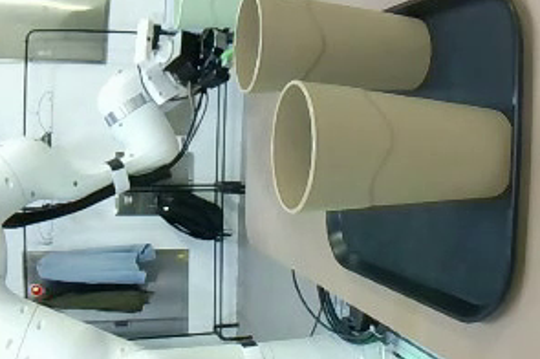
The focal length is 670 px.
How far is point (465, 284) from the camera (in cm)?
51.7
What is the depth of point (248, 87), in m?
0.555
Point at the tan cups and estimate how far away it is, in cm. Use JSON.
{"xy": [392, 145], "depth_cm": 41.1}
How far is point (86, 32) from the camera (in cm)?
392.0
